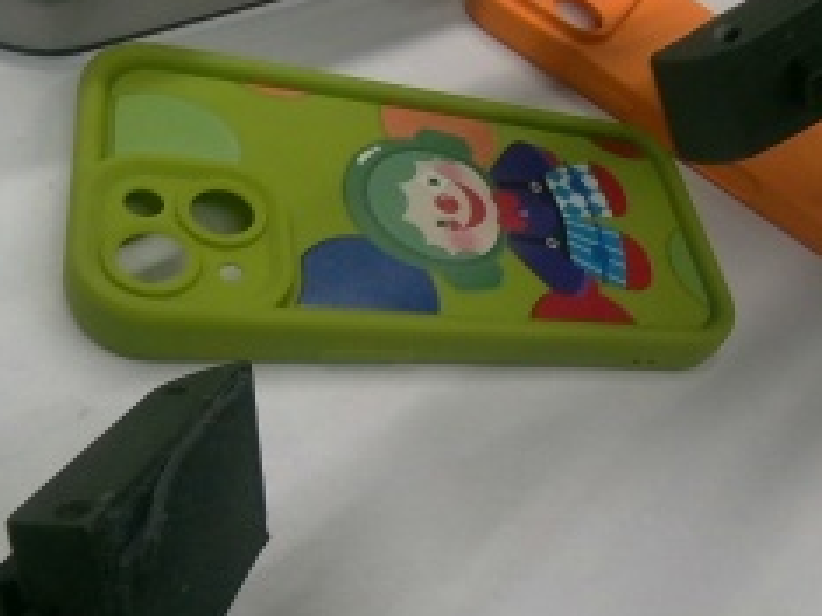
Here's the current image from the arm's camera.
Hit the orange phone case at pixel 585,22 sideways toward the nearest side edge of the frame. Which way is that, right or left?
Right.
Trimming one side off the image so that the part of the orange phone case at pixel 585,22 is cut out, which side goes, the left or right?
Right.
